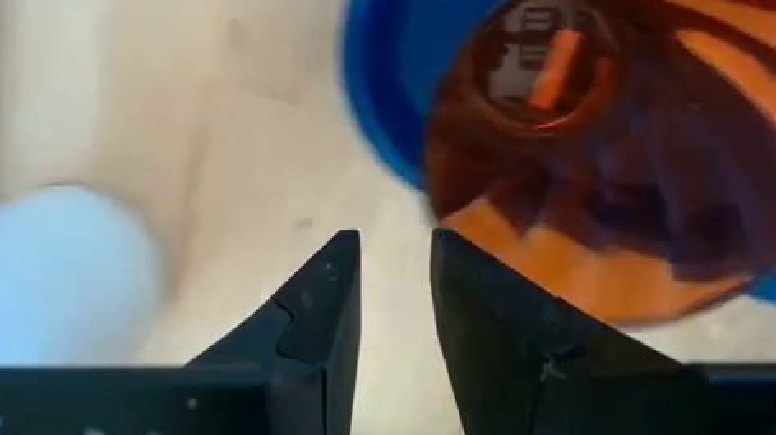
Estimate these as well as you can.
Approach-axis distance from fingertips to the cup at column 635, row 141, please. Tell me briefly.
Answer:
1.6 cm.
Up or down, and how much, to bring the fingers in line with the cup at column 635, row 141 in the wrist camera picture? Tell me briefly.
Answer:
1.9 cm up in the wrist view.
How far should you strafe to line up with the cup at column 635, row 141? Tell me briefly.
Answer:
Maybe 5.1 cm right.
